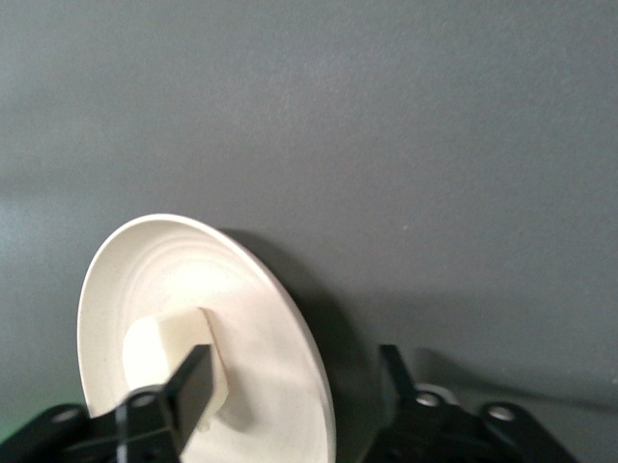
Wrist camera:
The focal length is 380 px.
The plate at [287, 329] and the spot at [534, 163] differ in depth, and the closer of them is the spot at [534, 163].
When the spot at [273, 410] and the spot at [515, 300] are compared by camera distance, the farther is the spot at [273, 410].
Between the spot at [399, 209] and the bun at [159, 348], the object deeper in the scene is the bun at [159, 348].
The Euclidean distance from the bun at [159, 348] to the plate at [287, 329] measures 6.8 centimeters.
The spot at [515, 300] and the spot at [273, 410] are 13.5 centimeters apart.
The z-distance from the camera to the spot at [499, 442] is 9.2 centimeters.
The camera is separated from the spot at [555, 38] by 12.9 centimeters.
